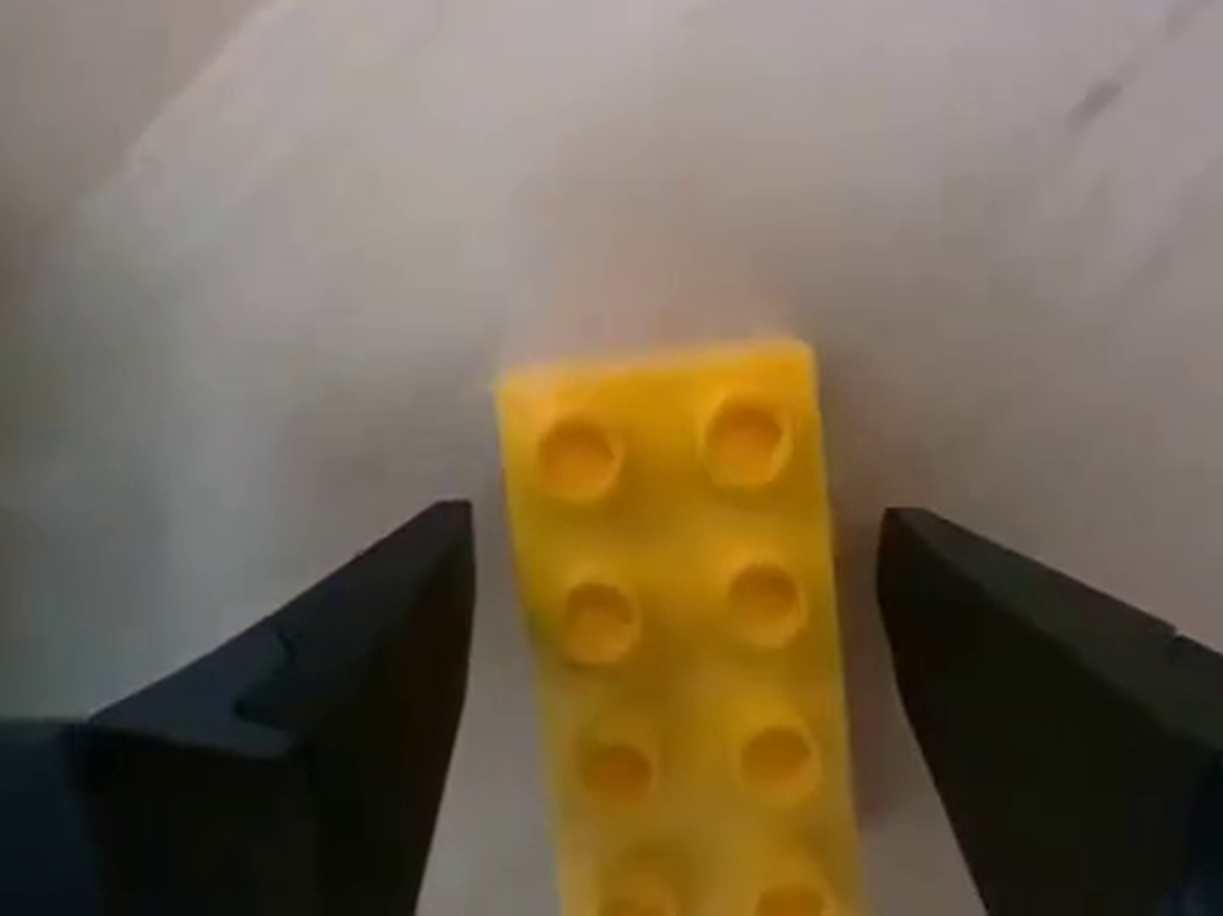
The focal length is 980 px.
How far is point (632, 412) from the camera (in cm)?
9.3
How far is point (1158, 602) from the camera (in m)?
0.114
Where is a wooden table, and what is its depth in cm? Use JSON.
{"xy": [1158, 193], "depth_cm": 10.9}
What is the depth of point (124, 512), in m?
0.123
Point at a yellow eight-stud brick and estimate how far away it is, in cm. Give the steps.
Location: (683, 623)
Edges: (537, 653), (839, 622)
Apparent size = sqrt((839 - 537)^2 + (653 - 622)^2) = 304 px
Actual size ≈ 2.9 cm
Distance from the camera = focal length * actual size / apparent size = 980 * 2.9 / 304 = 9.3 cm
